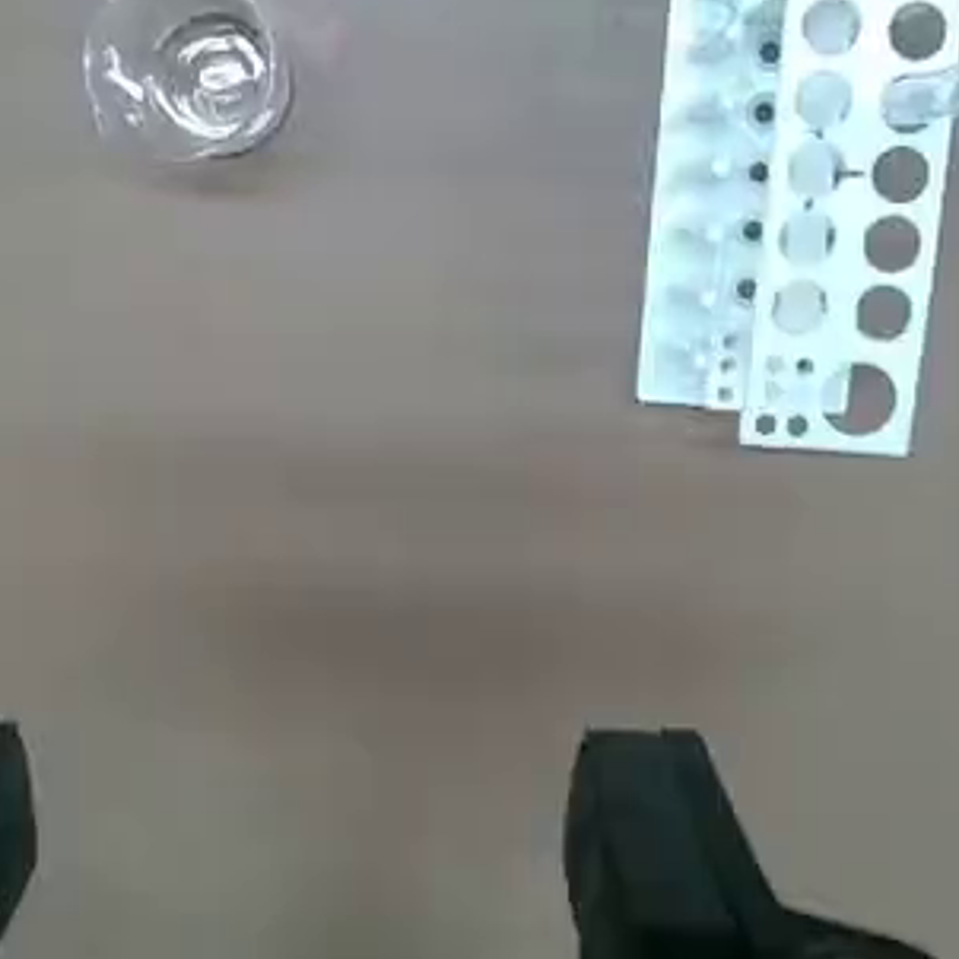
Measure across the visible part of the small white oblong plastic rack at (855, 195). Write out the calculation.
Actual size: about 6.9 cm
Edges: (770, 164), (944, 183)
Size in the image = sqrt((944 - 770)^2 + (183 - 164)^2) = 175 px
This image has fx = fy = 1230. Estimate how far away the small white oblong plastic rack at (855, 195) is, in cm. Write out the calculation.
Depth = focal length * actual size / size in the image = 1230 * 6.9 / 175 = 48.5 cm
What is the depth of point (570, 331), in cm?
59.6
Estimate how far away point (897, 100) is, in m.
0.48
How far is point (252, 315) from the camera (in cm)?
59.9
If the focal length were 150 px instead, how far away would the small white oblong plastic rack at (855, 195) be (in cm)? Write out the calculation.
Depth = focal length * actual size / size in the image = 150 * 6.9 / 175 = 5.9 cm
